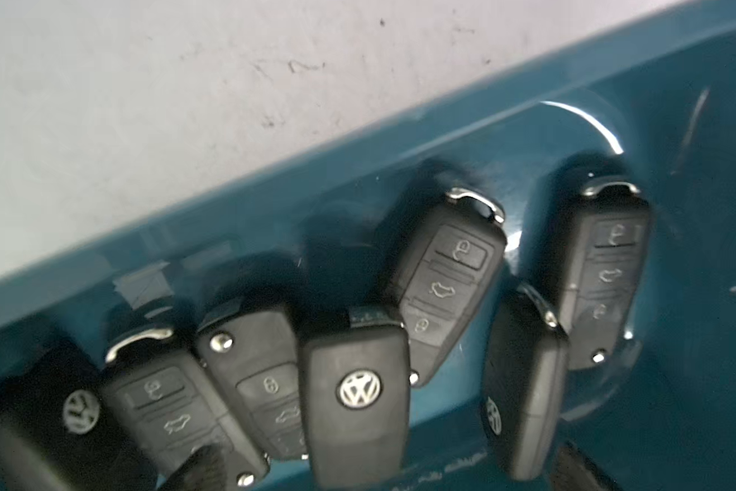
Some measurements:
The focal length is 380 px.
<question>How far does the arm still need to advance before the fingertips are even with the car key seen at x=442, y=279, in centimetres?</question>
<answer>Approximately 4 centimetres</answer>
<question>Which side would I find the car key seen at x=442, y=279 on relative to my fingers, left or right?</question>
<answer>Right</answer>
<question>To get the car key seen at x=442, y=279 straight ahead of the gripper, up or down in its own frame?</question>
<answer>Up</answer>
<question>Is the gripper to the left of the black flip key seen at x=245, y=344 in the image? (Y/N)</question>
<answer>N</answer>
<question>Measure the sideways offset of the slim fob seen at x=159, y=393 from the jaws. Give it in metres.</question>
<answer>Left by 0.06 metres</answer>
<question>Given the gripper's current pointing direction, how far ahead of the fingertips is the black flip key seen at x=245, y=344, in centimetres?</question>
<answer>Approximately 2 centimetres</answer>
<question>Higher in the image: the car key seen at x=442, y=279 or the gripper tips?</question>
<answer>The car key seen at x=442, y=279</answer>
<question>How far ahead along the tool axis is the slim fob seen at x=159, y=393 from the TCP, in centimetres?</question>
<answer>Approximately 2 centimetres</answer>
